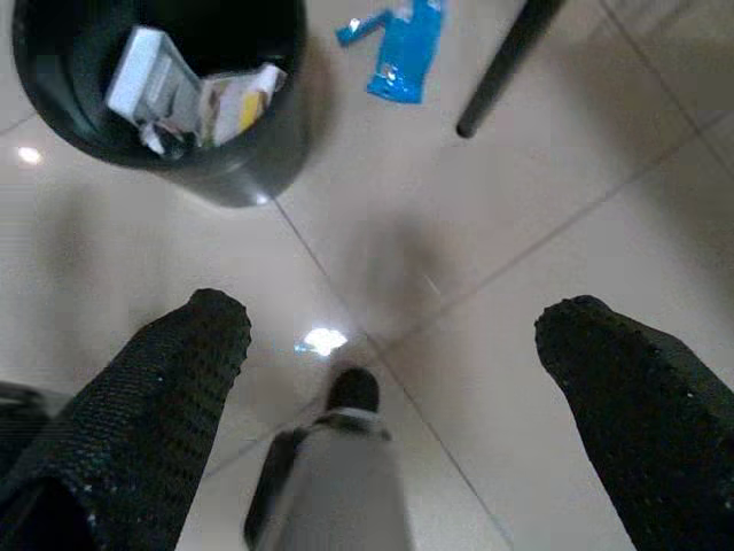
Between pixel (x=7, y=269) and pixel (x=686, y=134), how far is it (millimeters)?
approx. 959 mm

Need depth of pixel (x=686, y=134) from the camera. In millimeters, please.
approx. 657 mm

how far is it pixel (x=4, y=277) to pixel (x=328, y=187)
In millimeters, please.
approx. 454 mm

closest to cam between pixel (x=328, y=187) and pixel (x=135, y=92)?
pixel (x=135, y=92)

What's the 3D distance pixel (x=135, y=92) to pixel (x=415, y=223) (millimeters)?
approx. 374 mm

